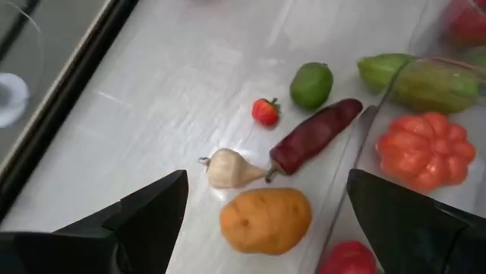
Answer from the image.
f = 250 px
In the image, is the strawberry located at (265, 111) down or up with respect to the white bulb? up
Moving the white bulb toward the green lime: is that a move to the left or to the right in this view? right
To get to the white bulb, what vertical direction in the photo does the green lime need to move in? down
